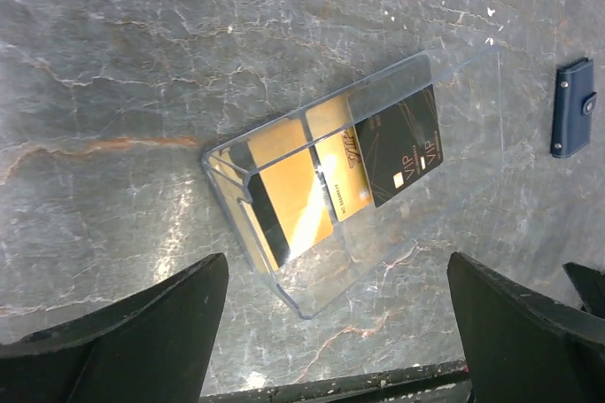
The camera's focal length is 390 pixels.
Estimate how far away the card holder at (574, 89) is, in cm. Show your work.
Real size ≈ 11.3 cm
Opposite edges: (571, 155), (578, 59)
Size in pixels = √((578 - 571)² + (155 - 59)²) = 96 px
Depth = focal length × real size / size in pixels = 390 × 11.3 / 96 = 45.9 cm
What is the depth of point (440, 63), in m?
0.312
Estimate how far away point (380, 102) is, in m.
0.270
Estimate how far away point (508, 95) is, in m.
0.385
